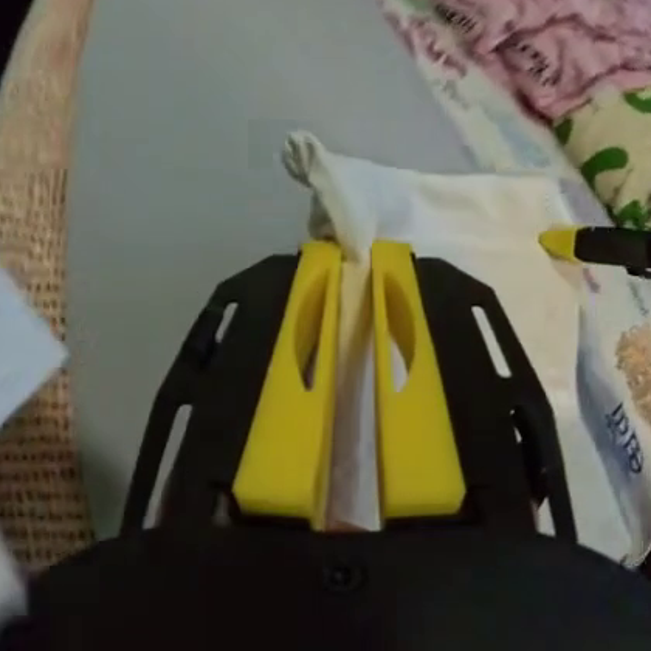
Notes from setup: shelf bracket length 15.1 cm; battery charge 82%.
For this image, determine the depth of the spot at x=165, y=112. Measure in mm.
347
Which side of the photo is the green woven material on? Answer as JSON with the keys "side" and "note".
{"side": "left", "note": "The woven material is brown, not green."}
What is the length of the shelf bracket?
The shelf bracket is 15.1 cm long.
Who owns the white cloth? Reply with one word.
Unknown
What distance separates the spot at x=589, y=20 from the camera in mm?
804
Please tell me the depth of the grey mat at x=225, y=65 as seen from the camera. Measure in mm.
413
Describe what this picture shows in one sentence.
A black and yellow gripper is pinching a piece of white cloth over a smooth grey surface, with patterned fabrics to the right and a woven brown material to the left.
